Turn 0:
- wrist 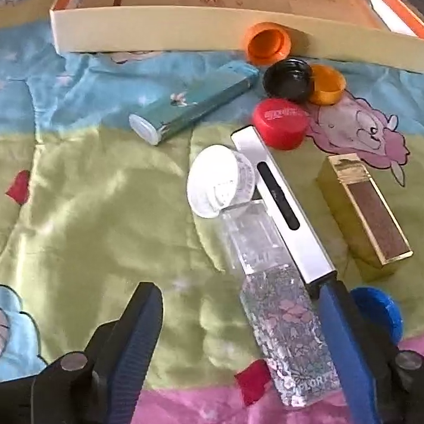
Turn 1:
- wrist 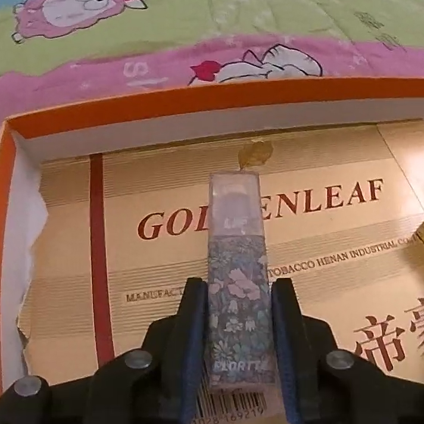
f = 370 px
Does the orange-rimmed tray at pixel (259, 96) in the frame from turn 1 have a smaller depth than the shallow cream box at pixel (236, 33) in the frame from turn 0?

Yes.

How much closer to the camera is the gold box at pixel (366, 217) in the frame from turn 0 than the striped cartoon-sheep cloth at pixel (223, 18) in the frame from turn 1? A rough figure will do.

4 inches.

